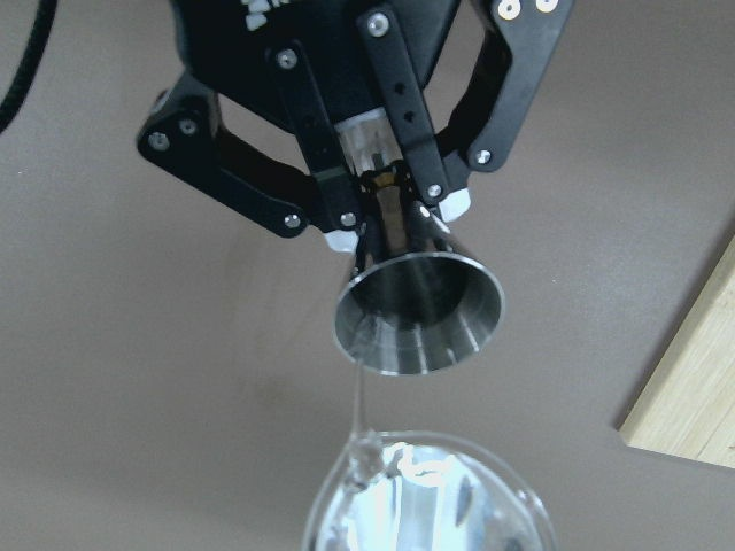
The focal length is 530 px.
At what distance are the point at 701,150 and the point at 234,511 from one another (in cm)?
47.7

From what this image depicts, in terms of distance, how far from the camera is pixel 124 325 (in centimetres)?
40.4

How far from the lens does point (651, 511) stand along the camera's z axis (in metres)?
0.494

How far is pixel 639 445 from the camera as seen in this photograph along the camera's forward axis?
0.437 m

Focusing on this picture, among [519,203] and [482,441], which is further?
[482,441]

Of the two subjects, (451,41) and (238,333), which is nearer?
(451,41)

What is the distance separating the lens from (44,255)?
37.8cm

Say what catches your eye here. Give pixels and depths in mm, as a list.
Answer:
- steel cup (418,315): 166 mm

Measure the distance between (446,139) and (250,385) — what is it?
1.016 ft

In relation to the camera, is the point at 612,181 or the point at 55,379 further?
the point at 55,379

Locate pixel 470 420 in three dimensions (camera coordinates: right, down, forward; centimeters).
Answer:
(8.5, 12.4, 44.7)

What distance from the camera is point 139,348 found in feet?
1.352

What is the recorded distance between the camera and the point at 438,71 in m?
0.329

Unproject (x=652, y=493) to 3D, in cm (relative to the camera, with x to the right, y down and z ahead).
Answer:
(26.0, 20.1, 48.4)

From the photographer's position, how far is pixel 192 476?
18.52 inches

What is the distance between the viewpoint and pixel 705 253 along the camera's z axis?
0.382m

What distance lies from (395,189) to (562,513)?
1.429 ft

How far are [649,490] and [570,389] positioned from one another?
146 millimetres
